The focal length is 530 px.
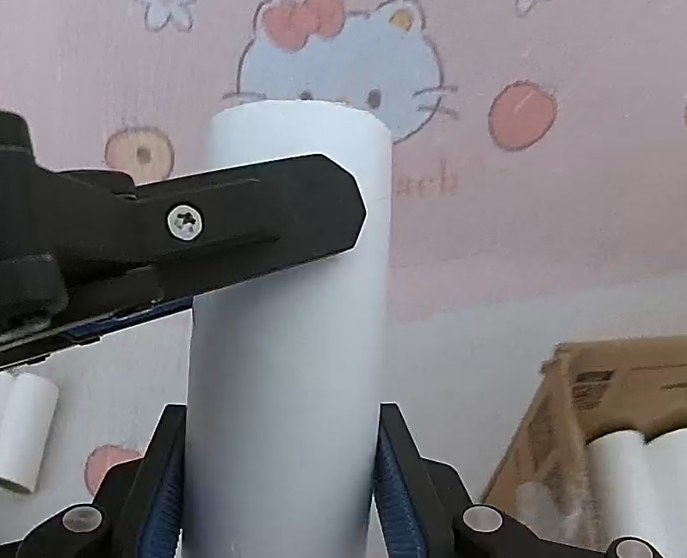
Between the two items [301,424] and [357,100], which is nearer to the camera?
[301,424]

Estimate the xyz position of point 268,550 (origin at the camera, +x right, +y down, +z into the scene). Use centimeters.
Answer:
(-1.3, 5.3, 9.2)

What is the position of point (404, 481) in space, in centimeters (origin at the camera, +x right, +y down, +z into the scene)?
(1.2, 3.6, 9.1)

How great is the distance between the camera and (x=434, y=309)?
51.3 cm

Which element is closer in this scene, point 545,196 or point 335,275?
point 335,275

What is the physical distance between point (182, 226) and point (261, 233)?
1.3cm

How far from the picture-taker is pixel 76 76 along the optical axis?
393 millimetres

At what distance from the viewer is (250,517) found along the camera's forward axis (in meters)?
0.092

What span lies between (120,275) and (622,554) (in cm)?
8.7

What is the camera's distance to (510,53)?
41.0cm

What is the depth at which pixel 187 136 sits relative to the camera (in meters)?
0.440

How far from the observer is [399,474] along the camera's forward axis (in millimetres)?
93

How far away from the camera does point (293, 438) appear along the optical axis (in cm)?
9.3

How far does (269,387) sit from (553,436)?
0.606 feet

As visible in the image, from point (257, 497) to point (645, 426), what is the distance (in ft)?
0.910

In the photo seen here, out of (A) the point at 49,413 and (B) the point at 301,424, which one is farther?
(A) the point at 49,413

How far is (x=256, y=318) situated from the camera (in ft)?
0.310
